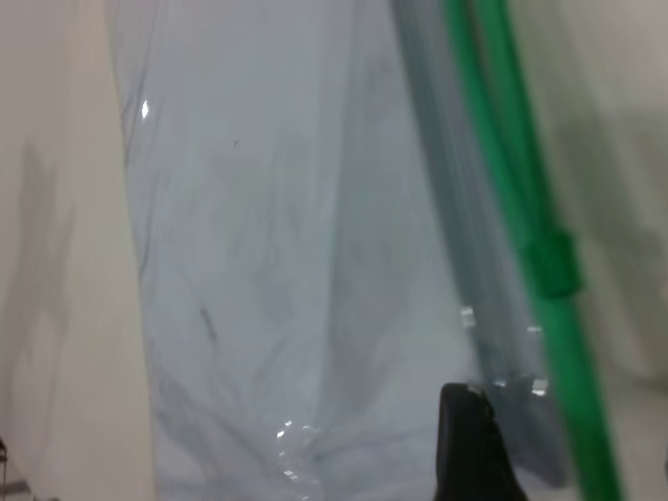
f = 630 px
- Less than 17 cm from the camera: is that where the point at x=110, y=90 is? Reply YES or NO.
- NO
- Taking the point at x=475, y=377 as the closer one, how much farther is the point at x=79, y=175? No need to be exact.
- Approximately 22 cm.
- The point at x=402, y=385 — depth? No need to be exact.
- Maybe 18 cm.
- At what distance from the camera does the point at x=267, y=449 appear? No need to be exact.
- Somewhere near 24 cm.
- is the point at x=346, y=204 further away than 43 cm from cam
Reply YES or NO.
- NO
